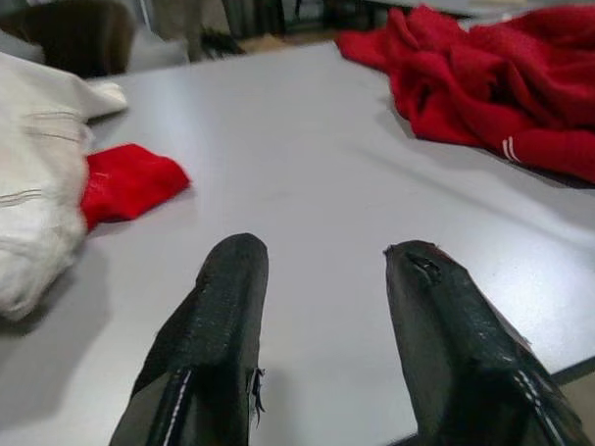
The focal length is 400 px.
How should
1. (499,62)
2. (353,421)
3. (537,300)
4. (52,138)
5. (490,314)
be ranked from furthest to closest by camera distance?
(499,62) → (52,138) → (537,300) → (353,421) → (490,314)

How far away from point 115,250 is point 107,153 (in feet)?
0.417

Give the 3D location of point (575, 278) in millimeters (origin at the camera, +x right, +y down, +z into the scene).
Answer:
(156, 31, 225)

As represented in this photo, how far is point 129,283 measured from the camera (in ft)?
0.805

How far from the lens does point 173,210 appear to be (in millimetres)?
310

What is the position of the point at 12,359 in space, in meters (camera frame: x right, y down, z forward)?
(-0.147, 0.070, 0.203)

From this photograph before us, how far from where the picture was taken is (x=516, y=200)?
29.6cm

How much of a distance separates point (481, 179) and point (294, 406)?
0.791 feet

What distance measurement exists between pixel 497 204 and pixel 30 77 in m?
0.401

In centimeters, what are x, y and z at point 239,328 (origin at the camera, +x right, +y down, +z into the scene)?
(-0.9, 1.7, 6.4)

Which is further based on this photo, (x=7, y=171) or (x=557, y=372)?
(x=7, y=171)

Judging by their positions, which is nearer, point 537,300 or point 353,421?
point 353,421

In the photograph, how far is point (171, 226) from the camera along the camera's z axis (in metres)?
0.292

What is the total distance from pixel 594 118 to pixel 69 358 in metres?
0.387

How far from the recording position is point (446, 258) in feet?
0.264

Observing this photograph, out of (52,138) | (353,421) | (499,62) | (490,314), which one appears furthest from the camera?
(499,62)

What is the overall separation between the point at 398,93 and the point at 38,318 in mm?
406

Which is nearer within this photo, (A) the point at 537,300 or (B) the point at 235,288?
(B) the point at 235,288

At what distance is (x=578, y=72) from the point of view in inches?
12.83

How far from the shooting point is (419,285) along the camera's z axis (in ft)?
0.251

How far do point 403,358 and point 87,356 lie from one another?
17.8 cm

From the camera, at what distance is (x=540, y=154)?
0.329m

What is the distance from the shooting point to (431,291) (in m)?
0.072
